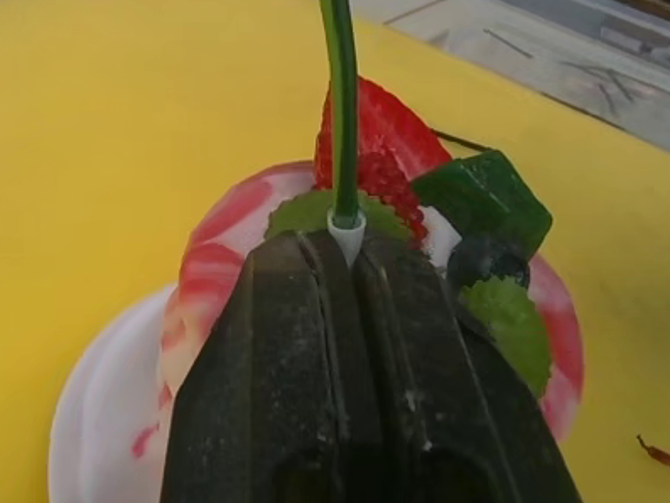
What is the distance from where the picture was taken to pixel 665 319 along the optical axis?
272 mm

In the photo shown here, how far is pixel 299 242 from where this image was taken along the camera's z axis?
90 mm

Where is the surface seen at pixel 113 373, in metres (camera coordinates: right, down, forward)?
(-0.051, 0.028, 0.152)

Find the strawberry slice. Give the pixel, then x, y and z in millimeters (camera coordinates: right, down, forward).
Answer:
[378,137], at (9, -23, 132)

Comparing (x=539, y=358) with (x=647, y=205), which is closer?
(x=539, y=358)

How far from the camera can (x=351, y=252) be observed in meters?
0.09

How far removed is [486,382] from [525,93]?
40.8 centimetres

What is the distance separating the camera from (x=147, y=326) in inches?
6.50

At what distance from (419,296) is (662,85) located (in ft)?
1.36

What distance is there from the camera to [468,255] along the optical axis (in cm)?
11.2

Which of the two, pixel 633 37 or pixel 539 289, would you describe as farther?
pixel 633 37

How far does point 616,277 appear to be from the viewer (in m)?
0.29

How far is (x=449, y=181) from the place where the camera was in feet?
0.40

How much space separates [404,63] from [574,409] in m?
0.34

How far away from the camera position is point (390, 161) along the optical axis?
0.417 feet

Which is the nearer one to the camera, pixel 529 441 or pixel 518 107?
pixel 529 441

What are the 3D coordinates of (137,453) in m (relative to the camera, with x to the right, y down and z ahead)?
(-0.040, 0.041, 0.134)

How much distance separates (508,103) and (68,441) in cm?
35.0
